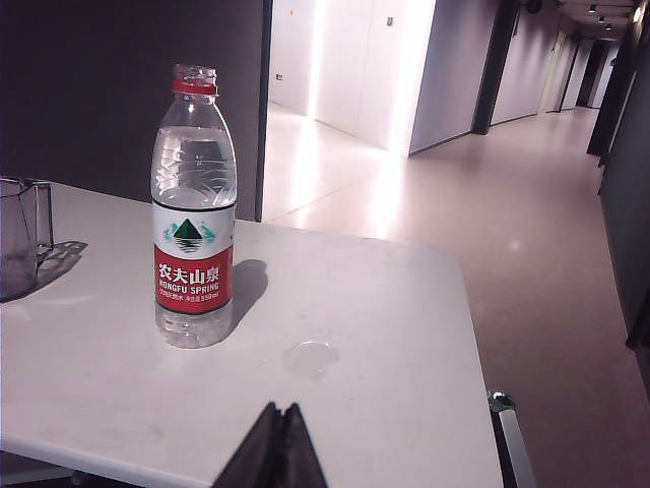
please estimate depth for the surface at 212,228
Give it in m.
0.36 m.
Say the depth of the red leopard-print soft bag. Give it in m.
This photo doesn't show any red leopard-print soft bag.
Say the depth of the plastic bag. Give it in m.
There isn't a plastic bag in this view.
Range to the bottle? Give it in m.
That's 0.35 m.
